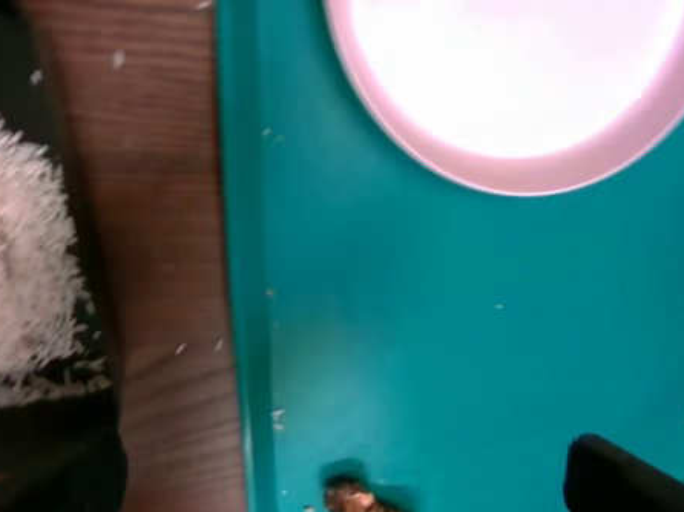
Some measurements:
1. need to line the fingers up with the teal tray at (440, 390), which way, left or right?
Right.
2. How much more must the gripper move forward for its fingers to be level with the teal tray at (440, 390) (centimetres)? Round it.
~15 cm.
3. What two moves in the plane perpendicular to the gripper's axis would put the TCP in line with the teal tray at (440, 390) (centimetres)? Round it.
5 cm right, 10 cm down.
